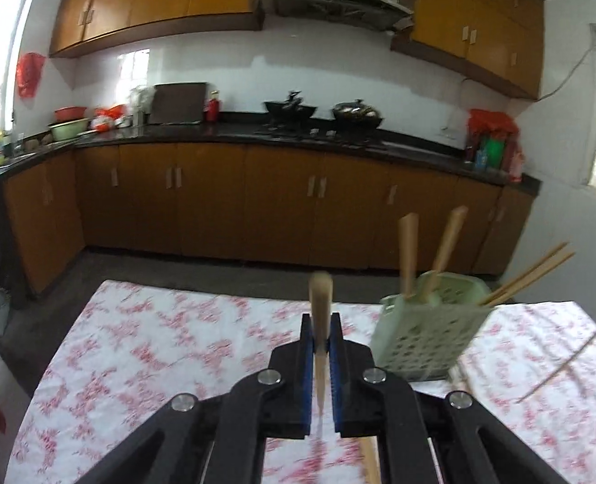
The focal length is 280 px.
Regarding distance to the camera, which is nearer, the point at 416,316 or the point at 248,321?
the point at 416,316

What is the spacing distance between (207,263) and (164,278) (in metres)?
0.298

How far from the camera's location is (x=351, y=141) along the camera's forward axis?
1.432 metres

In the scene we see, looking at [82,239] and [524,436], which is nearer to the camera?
[524,436]

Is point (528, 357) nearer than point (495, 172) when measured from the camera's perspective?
Yes

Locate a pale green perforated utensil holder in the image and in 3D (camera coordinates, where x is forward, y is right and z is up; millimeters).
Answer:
(427,335), at (282, 146, -107)

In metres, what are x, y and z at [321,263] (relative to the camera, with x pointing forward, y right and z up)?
(1.634, 0.136, -0.128)

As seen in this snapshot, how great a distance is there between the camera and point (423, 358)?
305mm

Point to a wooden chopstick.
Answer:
[321, 303]

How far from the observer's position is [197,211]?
1.464m

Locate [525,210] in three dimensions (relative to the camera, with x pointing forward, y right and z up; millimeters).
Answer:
(1473, 1585, 244)

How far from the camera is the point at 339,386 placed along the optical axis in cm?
7.1

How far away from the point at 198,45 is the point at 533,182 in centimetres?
254.2

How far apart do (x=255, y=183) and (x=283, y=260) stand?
0.478 metres

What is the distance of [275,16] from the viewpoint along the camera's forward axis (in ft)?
4.705

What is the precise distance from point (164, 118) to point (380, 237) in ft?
5.385

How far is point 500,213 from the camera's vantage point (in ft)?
4.869

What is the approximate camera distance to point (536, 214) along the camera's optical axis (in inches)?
56.22

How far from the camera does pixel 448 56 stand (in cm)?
129.2
